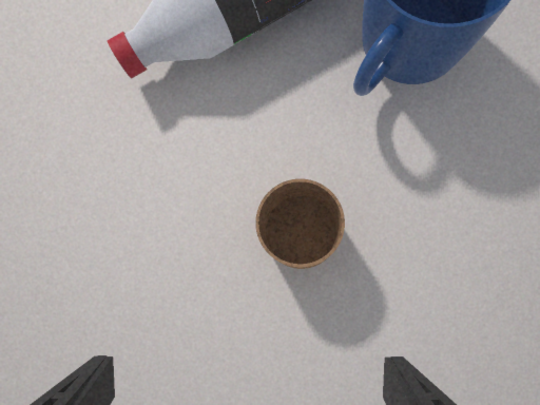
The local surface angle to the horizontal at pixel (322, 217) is 0 deg.
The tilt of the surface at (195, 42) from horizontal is 69 deg.
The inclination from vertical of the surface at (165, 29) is 54 deg.
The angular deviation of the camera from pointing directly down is 11 deg.
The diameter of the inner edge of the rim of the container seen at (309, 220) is 50 mm.
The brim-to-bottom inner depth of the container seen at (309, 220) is 48 mm.
